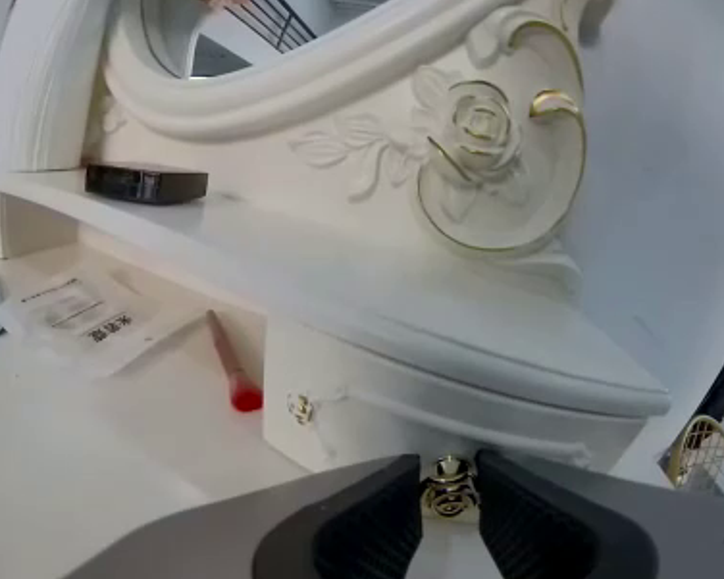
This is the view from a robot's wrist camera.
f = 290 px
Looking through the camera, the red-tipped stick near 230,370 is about 7.1 in away.
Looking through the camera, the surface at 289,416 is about 5.0 in away.
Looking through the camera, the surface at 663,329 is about 7.6 in away.
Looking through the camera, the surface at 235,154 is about 9.4 in away.
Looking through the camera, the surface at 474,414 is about 3.6 in away.
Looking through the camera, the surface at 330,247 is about 6.8 in away.
